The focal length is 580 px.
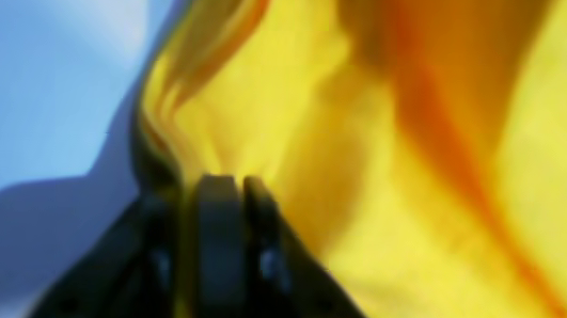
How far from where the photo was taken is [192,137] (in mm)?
128

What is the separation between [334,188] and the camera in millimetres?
151

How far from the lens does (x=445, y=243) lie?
16.9cm

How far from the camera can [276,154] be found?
14.4 cm

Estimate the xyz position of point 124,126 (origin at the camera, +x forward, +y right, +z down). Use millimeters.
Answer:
(129, -36, -7)

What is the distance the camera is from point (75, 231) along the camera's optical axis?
0.123 m

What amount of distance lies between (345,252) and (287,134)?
3.4 cm

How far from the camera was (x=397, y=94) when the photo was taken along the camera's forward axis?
16.1 cm

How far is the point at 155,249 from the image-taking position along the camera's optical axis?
0.310 feet

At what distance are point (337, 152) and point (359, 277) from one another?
0.034m

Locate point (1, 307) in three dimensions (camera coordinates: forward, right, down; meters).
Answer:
(0.114, -0.060, 0.031)

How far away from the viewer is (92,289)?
0.268 ft

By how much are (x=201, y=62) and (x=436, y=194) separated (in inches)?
3.04

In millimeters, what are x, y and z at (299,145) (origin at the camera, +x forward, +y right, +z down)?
(148, 3, -3)

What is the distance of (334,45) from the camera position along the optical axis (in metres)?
0.154
